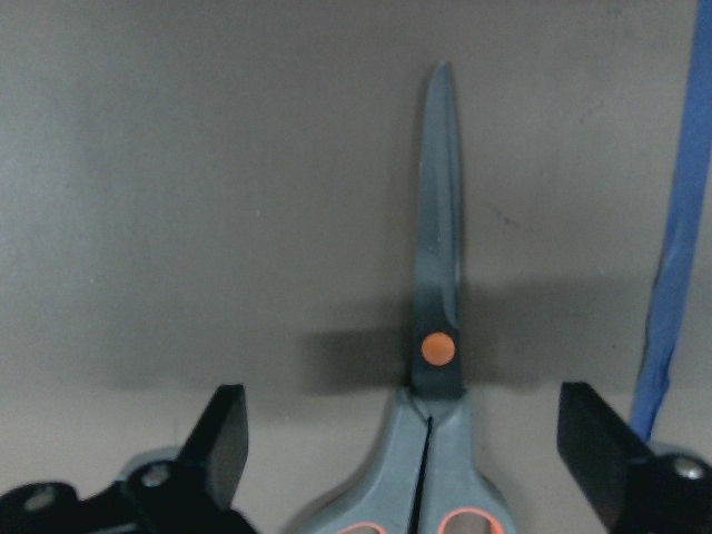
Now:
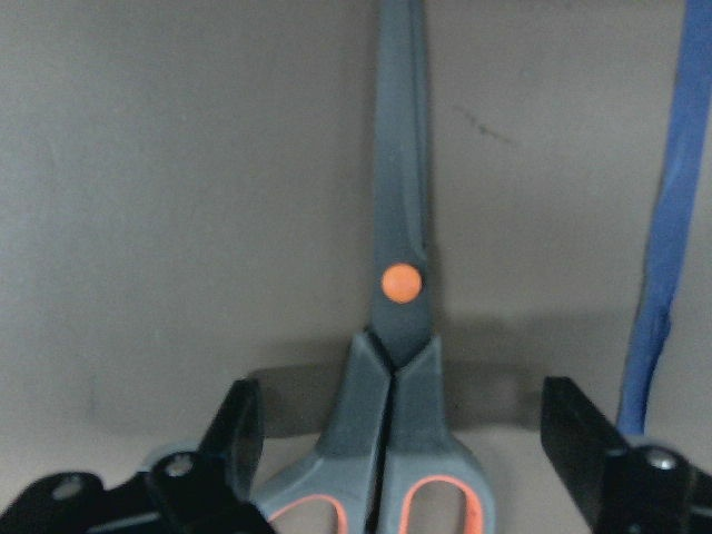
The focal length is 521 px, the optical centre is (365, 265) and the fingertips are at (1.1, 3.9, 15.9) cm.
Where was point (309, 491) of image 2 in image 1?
[358, 519]
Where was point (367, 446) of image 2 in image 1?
[407, 483]
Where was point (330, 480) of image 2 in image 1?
[376, 510]
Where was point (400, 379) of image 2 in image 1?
[436, 427]
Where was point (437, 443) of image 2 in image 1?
[467, 481]
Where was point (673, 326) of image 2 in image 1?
[672, 383]
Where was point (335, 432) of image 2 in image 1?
[380, 471]
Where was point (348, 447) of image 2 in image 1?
[391, 484]
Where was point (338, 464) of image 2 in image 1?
[383, 498]
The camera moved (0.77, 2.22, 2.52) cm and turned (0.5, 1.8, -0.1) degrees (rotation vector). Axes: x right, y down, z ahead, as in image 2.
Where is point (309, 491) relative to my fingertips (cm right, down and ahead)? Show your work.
Same point in image 1: (358, 519)
Lens distortion: small
Corrected for the turn = (358, 519) rotated by (-0.5, -1.8, 0.1) degrees = (341, 525)
Disparity in y = 525 - 491 = 34 px
Pixels from centre = 525 - 265 = 260 px
Depth = (focal length · move down - pixels from centre · move ahead) / disparity = (521 · 2.22 - 260 · 2.52) / 34 = (1156.62 - 655.2) / 34 = 501.42 / 34 = 14.7 cm
Right of the camera = (x - centre x) · depth / focal length = (309 - 365) · 14.7 / 521 = -1.6 cm
Down from the camera = (y - centre y) · depth / focal length = (491 - 265) · 14.7 / 521 = 6.4 cm
From the fingertips = (right, down, depth) - fingertips = (-1.6, 6.4, 14.7) - (1.1, 3.9, 15.9) = (-2.7, 2.5, -1.2) cm
Between the fingers? no
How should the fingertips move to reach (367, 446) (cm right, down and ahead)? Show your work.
Same point in image 1: (407, 483)
Lens distortion: small
Corrected for the turn = (407, 483) rotated by (-0.5, -1.8, 0.1) degrees = (390, 488)
Disparity in y = 488 - 446 = 42 px
Pixels from centre = 488 - 265 = 223 px
Depth = (focal length · move down - pixels from centre · move ahead) / disparity = (521 · 2.22 - 223 · 2.52) / 42 = (1156.62 - 561.96) / 42 = 594.66 / 42 = 14.2 cm
Right of the camera = (x - centre x) · depth / focal length = (367 - 365) · 14.2 / 521 = 0.1 cm
Down from the camera = (y - centre y) · depth / focal length = (446 - 265) · 14.2 / 521 = 4.9 cm
From the fingertips = (right, down, depth) - fingertips = (0.1, 4.9, 14.2) - (1.1, 3.9, 15.9) = (-1.0, 1.0, -1.7) cm
Between the fingers? yes
